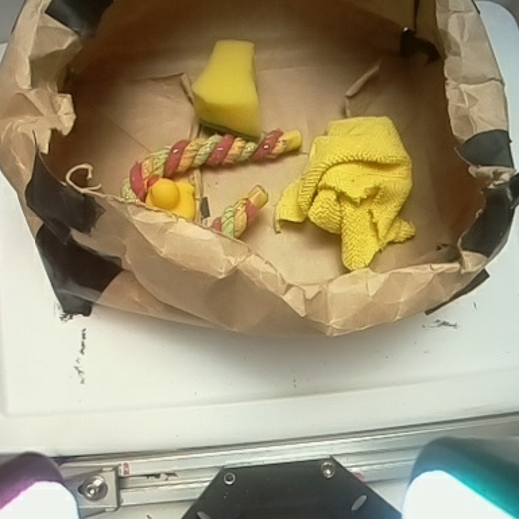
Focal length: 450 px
Before the grasp: does the yellow wedge sponge fit within a 2 cm grip aperture? -> No
depth of the yellow cloth -> 25.6 cm or so.
I'm curious how long the yellow wedge sponge is. -> Looks like 6.0 cm.
Which sits closer to the camera, the small yellow duck or the brown paper basket, in this frame? -> That's the brown paper basket.
What's the distance to the yellow wedge sponge from the camera position? -> Its depth is about 26.9 cm.
